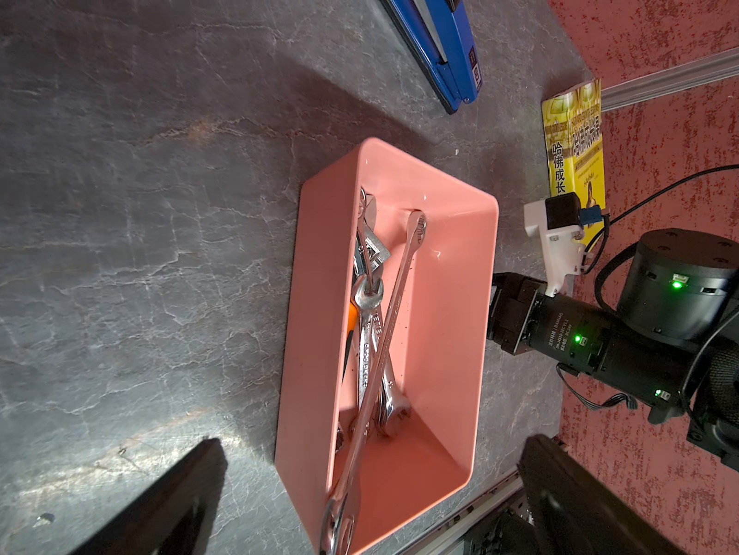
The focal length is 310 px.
Q1. Camera distance of the salmon-pink storage box at (441, 312) (cm)?
A1. roughly 30.0 cm

Q2. Can you estimate how far pixel (182, 186) is from the salmon-pink storage box at (441, 312) (cm)?
A2. roughly 23.0 cm

Q3. Of pixel (100, 210) and pixel (274, 114), which is a longer way from the camera?
A3. pixel (274, 114)

Q4. how far apart pixel (228, 417) and pixel (252, 502)
In cm, please.
A4. roughly 6.9 cm

Q5. Distance from pixel (100, 210) to pixel (48, 19) (cm)?
A5. roughly 8.6 cm

Q6. How far away from the viewer does pixel (252, 502) sit (cm)?
A6. roughly 23.6 cm

Q7. From this vantage point, how far off is pixel (182, 186) (cm)?
A7. roughly 19.3 cm

Q8. How far would I have to move to get from pixel (274, 114) to pixel (248, 39) in a straight line (cm)?
A8. roughly 4.5 cm

